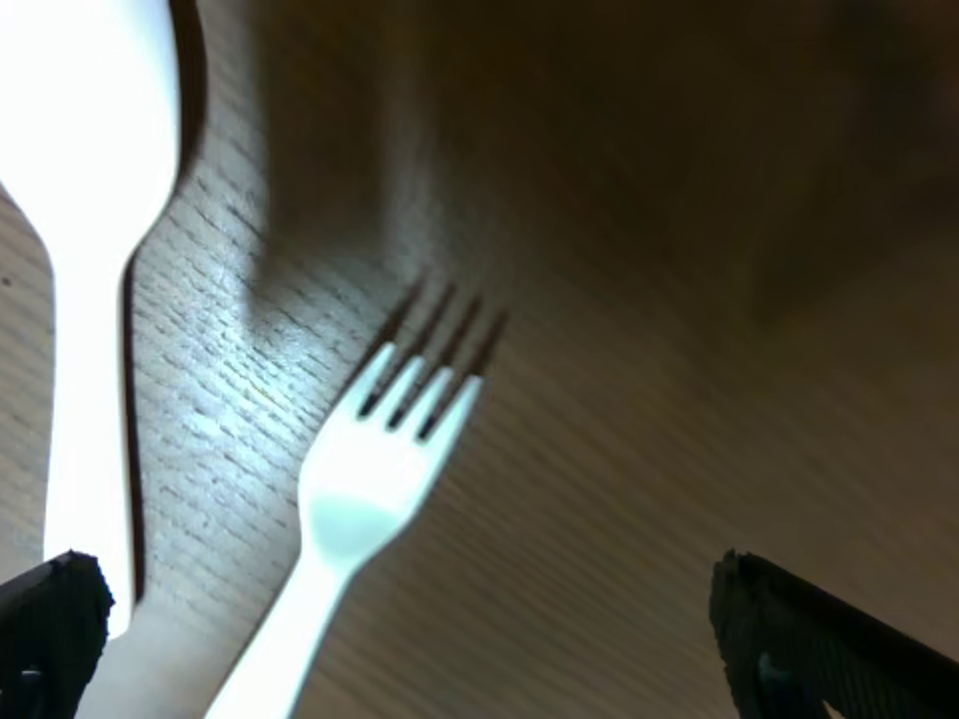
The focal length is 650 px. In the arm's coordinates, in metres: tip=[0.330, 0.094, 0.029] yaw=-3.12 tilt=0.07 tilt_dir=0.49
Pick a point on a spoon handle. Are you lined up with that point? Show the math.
Spoon handle: at (88, 476)
Spot straight below the gripper: (410, 443)
Offset right in the image: about -0.070 m
Offset up in the image: about -0.014 m
Image right, in the arm's axes = (cos(yaw), sin(yaw)) = (cos(-3.12), sin(-3.12)) = (-1.000, -0.022)
Image up, in the arm's axes = (-sin(yaw), cos(yaw)) = (0.022, -1.000)
Move = offset right * image right + offset up * image up = -0.070 * (-1.000, -0.022) + (-0.014) * (0.022, -1.000) = (0.070, 0.016) m
Target = tip + move = (0.330, 0.094) + (0.070, 0.016) = (0.400, 0.110) m
Distance to move = sqrt(0.070^2 + 0.016^2) = 0.072 m
Lined up (within 0.02 m)? 0.072 >= 0.02, so no
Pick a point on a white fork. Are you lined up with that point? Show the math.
White fork: at (372, 466)
Spot straight below the gripper: (410, 443)
Offset right in the image: about -0.007 m
Offset up in the image: about -0.006 m
Image right, in the arm's axes = (cos(yaw), sin(yaw)) = (cos(-3.12), sin(-3.12)) = (-1.000, -0.022)
Image up, in the arm's axes = (-sin(yaw), cos(yaw)) = (0.022, -1.000)
Move = offset right * image right + offset up * image up = -0.007 * (-1.000, -0.022) + (-0.006) * (0.022, -1.000) = (0.007, 0.006) m
Target = tip + move = (0.330, 0.094) + (0.007, 0.006) = (0.337, 0.100) m
Distance to move = sqrt(0.007^2 + 0.006^2) = 0.009 m
Lined up (within 0.02 m)? 0.009 < 0.02, so yes
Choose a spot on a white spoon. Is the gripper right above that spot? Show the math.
White spoon: at (70, 88)
Spot straight below the gripper: (410, 443)
Offset right in the image: about -0.054 m
Offset up in the image: about 0.065 m
Image right, in the arm's axes = (cos(yaw), sin(yaw)) = (cos(-3.12), sin(-3.12)) = (-1.000, -0.022)
Image up, in the arm's axes = (-sin(yaw), cos(yaw)) = (0.022, -1.000)
Move = offset right * image right + offset up * image up = -0.054 * (-1.000, -0.022) + 0.065 * (0.022, -1.000) = (0.055, -0.064) m
Target = tip + move = (0.330, 0.094) + (0.055, -0.064) = (0.385, 0.030) m
Distance to move = sqrt(0.055^2 + (-0.064)^2) = 0.084 m
Lined up (within 0.02 m)? 0.084 >= 0.02, so no
